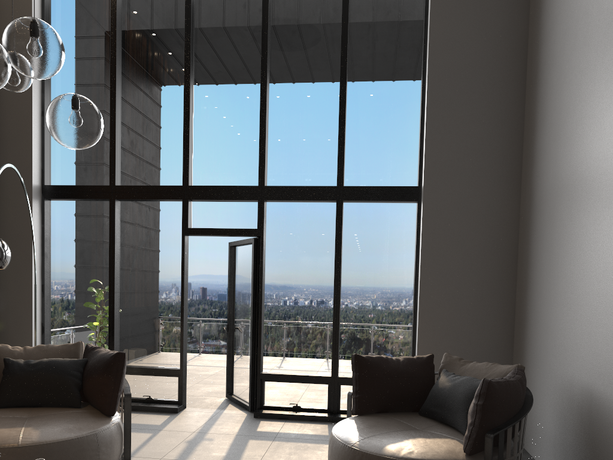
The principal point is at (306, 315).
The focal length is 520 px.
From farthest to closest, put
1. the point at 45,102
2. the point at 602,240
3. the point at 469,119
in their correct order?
1. the point at 45,102
2. the point at 469,119
3. the point at 602,240

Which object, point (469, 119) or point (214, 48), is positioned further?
point (214, 48)

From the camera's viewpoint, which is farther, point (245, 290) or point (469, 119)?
point (245, 290)

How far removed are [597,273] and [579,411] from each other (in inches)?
37.7

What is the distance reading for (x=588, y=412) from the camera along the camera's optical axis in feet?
11.3

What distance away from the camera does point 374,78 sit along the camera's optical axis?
5599 millimetres

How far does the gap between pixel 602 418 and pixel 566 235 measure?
4.75 ft

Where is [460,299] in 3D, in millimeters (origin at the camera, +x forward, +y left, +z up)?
(5341, -1571, 165)

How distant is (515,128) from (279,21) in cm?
276

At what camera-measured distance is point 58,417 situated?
389 centimetres

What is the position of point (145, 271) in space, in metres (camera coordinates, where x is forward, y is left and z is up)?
(6.02, 1.85, 0.51)

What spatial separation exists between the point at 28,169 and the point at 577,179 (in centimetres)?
550

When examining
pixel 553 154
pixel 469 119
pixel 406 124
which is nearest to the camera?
pixel 553 154

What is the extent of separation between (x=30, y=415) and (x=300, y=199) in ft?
10.9

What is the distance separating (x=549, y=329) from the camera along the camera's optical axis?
427 cm

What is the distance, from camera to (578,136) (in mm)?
3782

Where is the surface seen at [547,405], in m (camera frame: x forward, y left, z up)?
(4.25, -1.95, -0.73)

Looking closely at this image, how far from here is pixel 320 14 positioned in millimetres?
5633

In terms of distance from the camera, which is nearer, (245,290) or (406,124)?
(406,124)

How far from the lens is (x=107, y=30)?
5931mm

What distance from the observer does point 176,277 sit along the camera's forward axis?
19.6 feet

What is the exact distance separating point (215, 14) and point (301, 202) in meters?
2.27

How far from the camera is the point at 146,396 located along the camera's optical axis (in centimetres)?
604
